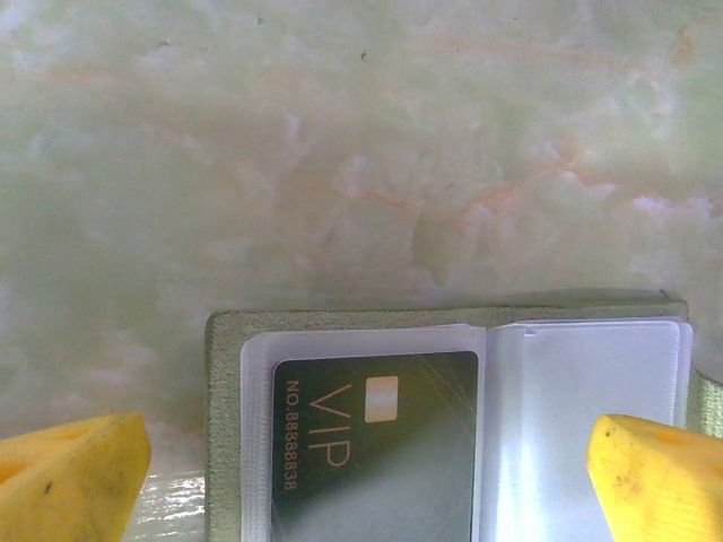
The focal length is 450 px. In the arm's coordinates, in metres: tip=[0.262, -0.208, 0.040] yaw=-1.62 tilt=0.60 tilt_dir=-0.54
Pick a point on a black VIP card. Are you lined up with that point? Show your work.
Black VIP card: at (373, 456)
Where the gripper would land if it went straight down: (348, 392)
Offset right in the picture ≈ 0.006 m
Offset up in the picture ≈ -0.017 m
Picture right, in the arm's axes = (cos(yaw), sin(yaw)) = (cos(-1.62), sin(-1.62)) = (-0.049, -0.999)
Picture up, in the arm's axes = (-sin(yaw), cos(yaw)) = (0.999, -0.049)
Move = offset right · picture right + offset up · picture up = 0.006 · (-0.049, -0.999) + (-0.017) · (0.999, -0.049) = (-0.017, -0.005) m
New position = tip + move = (0.262, -0.208) + (-0.017, -0.005) = (0.245, -0.213) m
Length of the move = √((-0.017)² + (-0.005)²) = 0.018 m
Lined up (within 0.02 m)? 0.018 < 0.02, so yes
